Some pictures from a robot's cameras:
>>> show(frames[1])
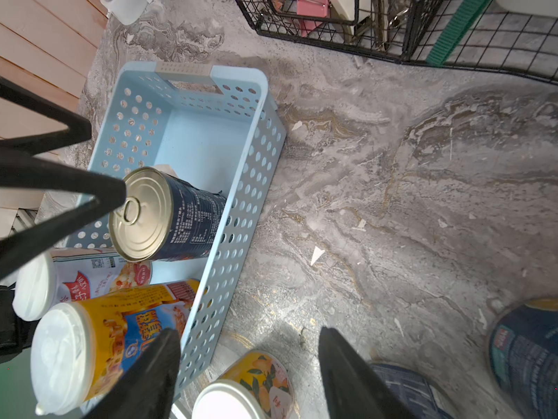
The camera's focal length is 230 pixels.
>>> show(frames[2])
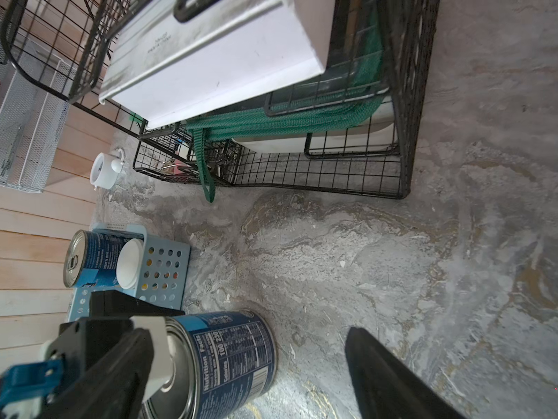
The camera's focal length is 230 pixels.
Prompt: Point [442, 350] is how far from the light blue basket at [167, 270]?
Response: Around 31.5cm, point to point.

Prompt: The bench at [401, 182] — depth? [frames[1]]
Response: That's 22.3cm.

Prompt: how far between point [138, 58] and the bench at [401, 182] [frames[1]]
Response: That's roughly 45.7cm.

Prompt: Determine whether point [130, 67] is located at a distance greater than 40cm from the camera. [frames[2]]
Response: no

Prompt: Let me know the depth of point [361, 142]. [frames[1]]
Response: Point [361, 142] sits about 24.0cm away.

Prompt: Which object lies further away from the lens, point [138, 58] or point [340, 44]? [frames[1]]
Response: Point [138, 58], by depth.

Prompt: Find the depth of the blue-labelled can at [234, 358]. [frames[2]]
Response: Depth: 20.3cm.

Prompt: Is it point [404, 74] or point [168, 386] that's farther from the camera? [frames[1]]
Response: That's point [404, 74].

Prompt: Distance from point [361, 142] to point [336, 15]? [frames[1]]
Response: About 12.3cm, straight-line.

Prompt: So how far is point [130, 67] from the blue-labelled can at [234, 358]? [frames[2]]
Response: roughly 22.8cm

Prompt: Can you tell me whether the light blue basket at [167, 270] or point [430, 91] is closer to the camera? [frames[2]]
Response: point [430, 91]

